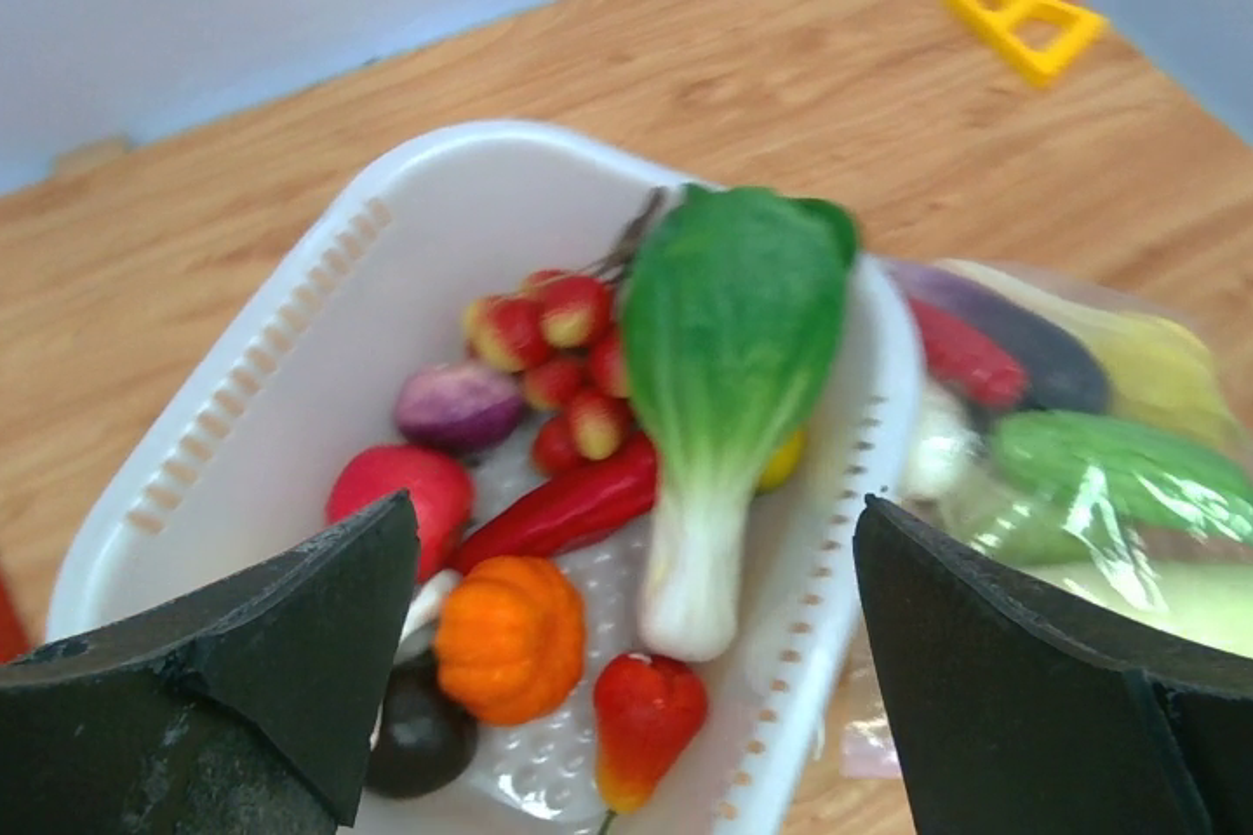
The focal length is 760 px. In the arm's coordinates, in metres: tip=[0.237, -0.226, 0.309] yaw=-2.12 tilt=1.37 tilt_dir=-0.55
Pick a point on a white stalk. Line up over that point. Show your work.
White stalk: pixel (695, 574)
Going straight down, the gripper lands at: (639, 691)
Error right in the image ~ 0.028 m
Error up in the image ~ 0.054 m
Image right, in the arm's axes = (cos(yaw), sin(yaw)) = (cos(-2.12), sin(-2.12)) = (-0.522, -0.853)
Image up, in the arm's axes = (-sin(yaw), cos(yaw)) = (0.853, -0.522)
Move = error right * image right + error up * image up = 0.028 * (-0.522, -0.853) + 0.054 * (0.853, -0.522) = (0.031, -0.052) m
Goal = tip + move = (0.237, -0.226) + (0.031, -0.052) = (0.268, -0.278) m
Distance to move = sqrt(0.031**2 + (-0.052)**2) = 0.061 m
Lined up already (within 0.02 m)? 0.061 >= 0.02, so no
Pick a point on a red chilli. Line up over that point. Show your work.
Red chilli: pixel (562, 510)
Going straight down, the gripper lands at: (639, 691)
Error right in the image ~ -0.042 m
Error up in the image ~ 0.095 m
Image right, in the arm's axes = (cos(yaw), sin(yaw)) = (cos(-2.12), sin(-2.12)) = (-0.522, -0.853)
Image up, in the arm's axes = (-sin(yaw), cos(yaw)) = (0.853, -0.522)
Move = error right * image right + error up * image up = -0.042 * (-0.522, -0.853) + 0.095 * (0.853, -0.522) = (0.103, -0.014) m
Goal = tip + move = (0.237, -0.226) + (0.103, -0.014) = (0.340, -0.240) m
Distance to move = sqrt(0.103**2 + (-0.014)**2) = 0.104 m
Lined up already (within 0.02 m)? 0.104 >= 0.02, so no
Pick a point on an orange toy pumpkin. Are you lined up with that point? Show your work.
Orange toy pumpkin: pixel (507, 634)
Going straight down, the gripper lands at: (639, 691)
Error right in the image ~ -0.062 m
Error up in the image ~ 0.022 m
Image right, in the arm's axes = (cos(yaw), sin(yaw)) = (cos(-2.12), sin(-2.12)) = (-0.522, -0.853)
Image up, in the arm's axes = (-sin(yaw), cos(yaw)) = (0.853, -0.522)
Move = error right * image right + error up * image up = -0.062 * (-0.522, -0.853) + 0.022 * (0.853, -0.522) = (0.051, 0.041) m
Goal = tip + move = (0.237, -0.226) + (0.051, 0.041) = (0.288, -0.185) m
Distance to move = sqrt(0.051**2 + 0.041**2) = 0.065 m
Lined up (within 0.02 m)? 0.065 >= 0.02, so no
